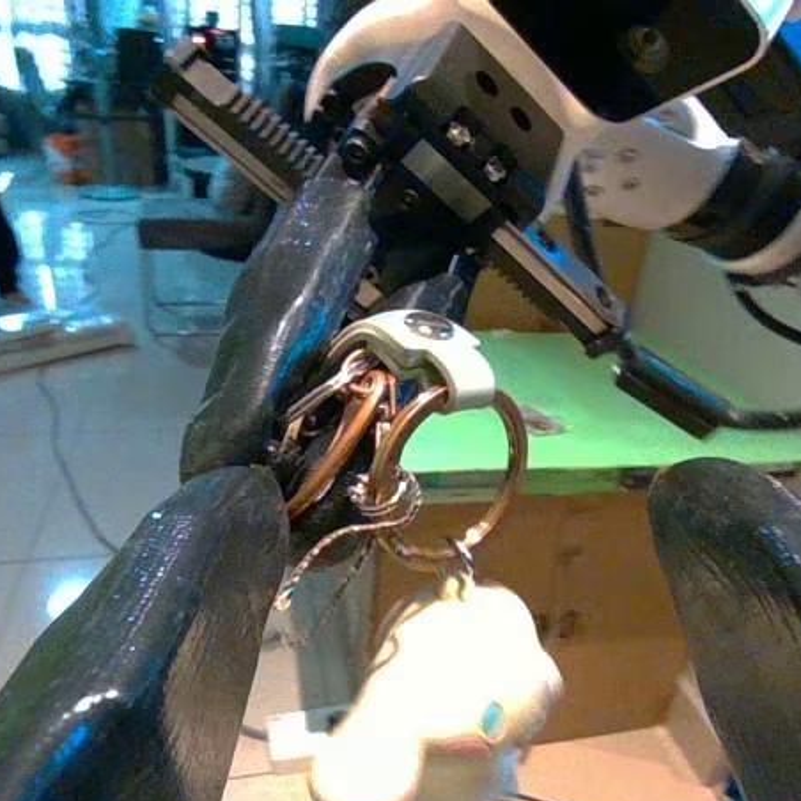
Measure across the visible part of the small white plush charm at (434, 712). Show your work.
Real size ≈ 2.6 cm
Endpoints: (369, 677), (512, 754)
Apparent size = √((512 − 369)² + (754 − 677)²) = 162 px
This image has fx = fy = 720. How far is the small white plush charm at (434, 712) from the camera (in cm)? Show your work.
Distance from the camera = focal length × real size / apparent size = 720 × 2.6 / 162 = 11.6 cm
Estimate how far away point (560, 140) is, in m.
0.141
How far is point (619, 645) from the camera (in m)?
0.938
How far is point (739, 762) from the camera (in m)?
0.080
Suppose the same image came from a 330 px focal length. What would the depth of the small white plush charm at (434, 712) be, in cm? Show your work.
Distance from the camera = focal length × real size / apparent size = 330 × 2.6 / 162 = 5.3 cm
